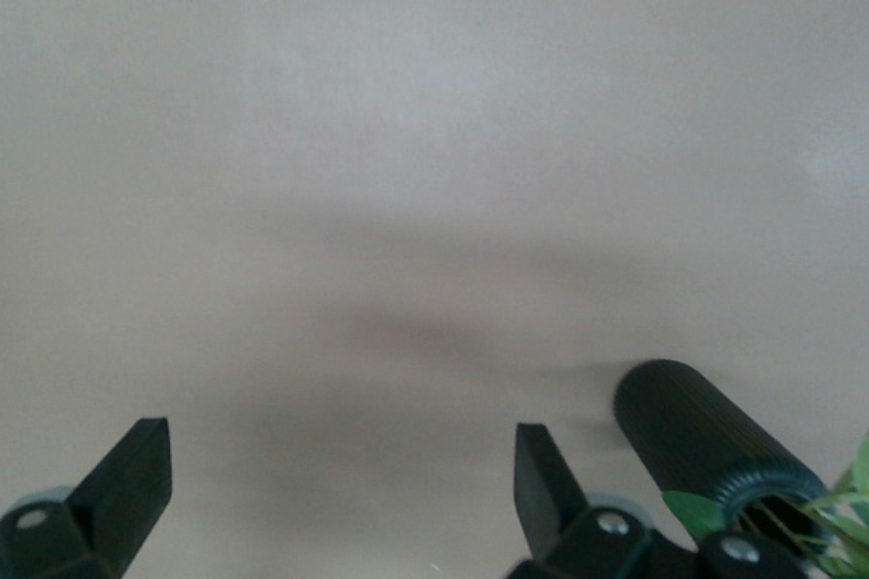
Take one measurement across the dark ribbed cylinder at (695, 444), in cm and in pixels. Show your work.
True size ≈ 18.8 cm
Endpoints: (621, 380), (795, 531)
Size in pixels = √((795 - 621)² + (531 - 380)²) = 230 px
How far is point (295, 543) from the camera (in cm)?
62.8
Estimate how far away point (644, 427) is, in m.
0.510
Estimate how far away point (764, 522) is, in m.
0.417
